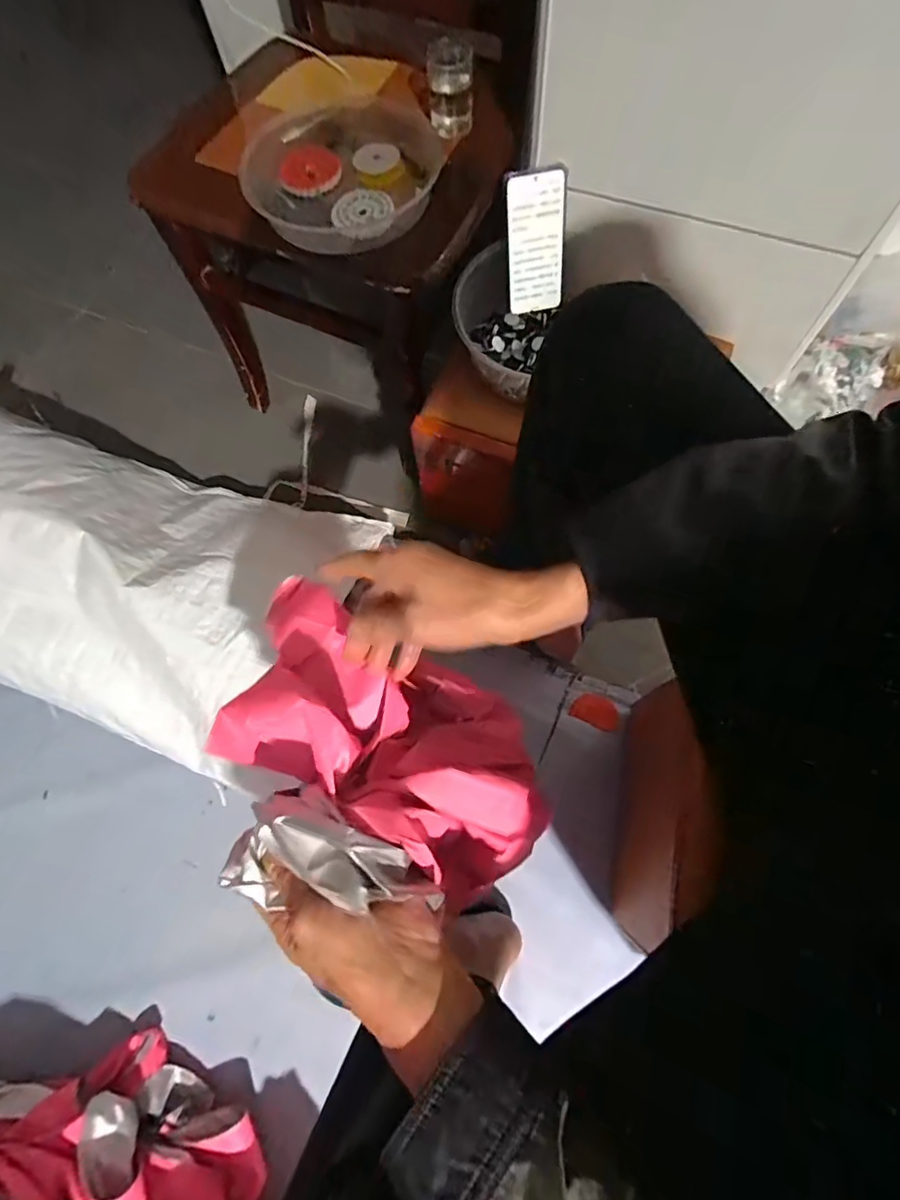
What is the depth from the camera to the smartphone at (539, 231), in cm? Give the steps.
Edges: (535, 169), (535, 313)
Real span parallel to the image plane ≈ 18.3 cm
Span in pixels = 313 - 169 = 144 px
Focal length ≈ 540 px
Depth = focal length · real span / span in pixels = 540 · 18.3 / 144 = 68.6 cm
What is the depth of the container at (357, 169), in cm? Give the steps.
Edges: (237, 172), (441, 172)
Real span parallel to the image plane ≈ 24.5 cm
Span in pixels = 441 - 237 = 204 px
Depth = focal length · real span / span in pixels = 540 · 24.5 / 204 = 64.9 cm
